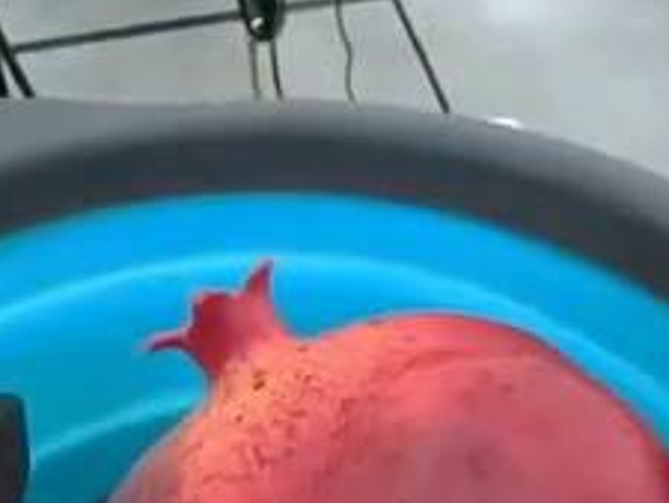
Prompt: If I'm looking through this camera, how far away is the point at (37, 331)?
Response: 15.7 centimeters

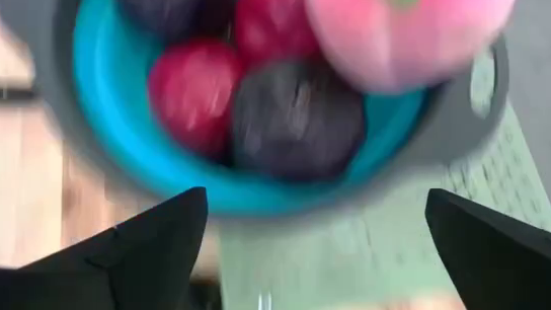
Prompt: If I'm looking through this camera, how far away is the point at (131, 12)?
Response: 15.6 centimeters

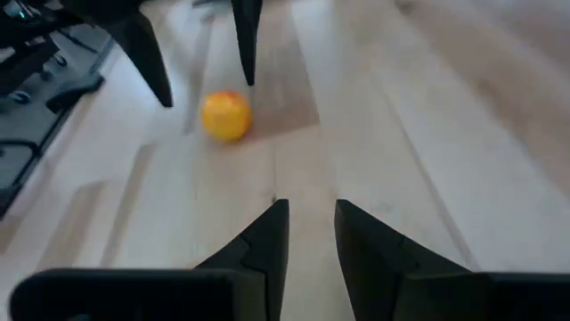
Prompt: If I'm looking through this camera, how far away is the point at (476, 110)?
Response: 15.3 centimeters

